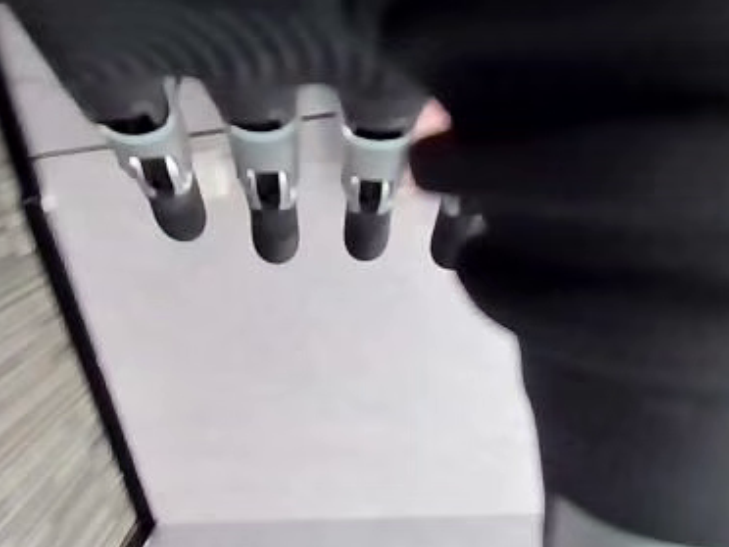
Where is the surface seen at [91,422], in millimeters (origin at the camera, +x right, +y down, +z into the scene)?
(-509, 279, 1077)

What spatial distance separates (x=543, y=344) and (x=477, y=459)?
4.352 ft

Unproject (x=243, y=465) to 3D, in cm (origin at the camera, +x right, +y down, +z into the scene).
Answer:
(-29.0, 46.4, 137.9)

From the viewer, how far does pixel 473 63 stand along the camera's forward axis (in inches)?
2.56

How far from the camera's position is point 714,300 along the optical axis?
0.07 metres

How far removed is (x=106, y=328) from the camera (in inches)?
47.38

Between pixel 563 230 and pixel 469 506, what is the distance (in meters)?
1.27

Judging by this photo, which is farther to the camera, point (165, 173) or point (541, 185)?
point (165, 173)

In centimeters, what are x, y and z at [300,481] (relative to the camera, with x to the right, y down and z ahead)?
(-15.0, 49.1, 134.8)

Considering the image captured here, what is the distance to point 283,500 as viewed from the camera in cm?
132.8

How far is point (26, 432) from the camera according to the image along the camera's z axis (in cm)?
94.4

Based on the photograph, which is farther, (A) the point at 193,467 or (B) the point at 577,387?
(A) the point at 193,467

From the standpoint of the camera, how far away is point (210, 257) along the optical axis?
1.29 metres

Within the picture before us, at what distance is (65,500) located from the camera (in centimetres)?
99.2

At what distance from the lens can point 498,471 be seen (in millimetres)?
1279

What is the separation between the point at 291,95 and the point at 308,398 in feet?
4.11

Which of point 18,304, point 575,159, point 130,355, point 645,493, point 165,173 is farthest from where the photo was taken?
point 130,355

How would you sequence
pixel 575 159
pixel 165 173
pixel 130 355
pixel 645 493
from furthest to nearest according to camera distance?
pixel 130 355 > pixel 165 173 > pixel 645 493 > pixel 575 159

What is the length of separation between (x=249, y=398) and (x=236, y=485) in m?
0.21

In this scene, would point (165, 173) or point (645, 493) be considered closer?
point (645, 493)

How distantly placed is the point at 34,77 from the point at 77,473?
2.241ft

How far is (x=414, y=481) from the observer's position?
1292 mm

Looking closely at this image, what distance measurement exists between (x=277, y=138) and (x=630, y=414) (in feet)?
0.41
